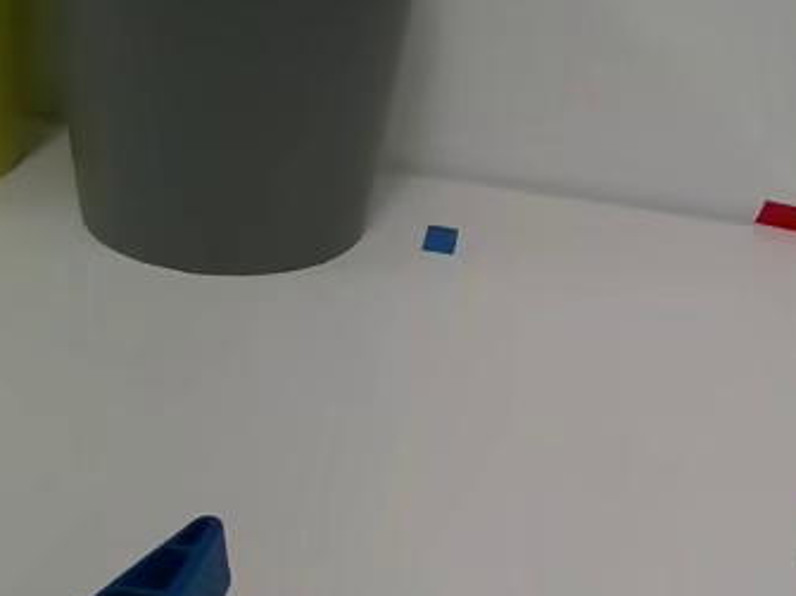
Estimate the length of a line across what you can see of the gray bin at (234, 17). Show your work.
Actual size ≈ 16.0 cm
Edges: (57, 0), (396, 61)
Size in the image = √((396 - 57)² + (61 - 0)²) = 344 px
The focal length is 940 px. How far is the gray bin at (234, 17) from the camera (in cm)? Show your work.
Distance = focal length · actual size / size in the image = 940 · 16.0 / 344 = 43.7 cm
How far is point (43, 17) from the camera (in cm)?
57.4
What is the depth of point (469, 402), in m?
0.411
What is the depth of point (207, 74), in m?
0.423
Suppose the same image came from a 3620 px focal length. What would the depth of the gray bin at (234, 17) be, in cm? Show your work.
Distance = focal length · actual size / size in the image = 3620 · 16.0 / 344 = 168.4 cm
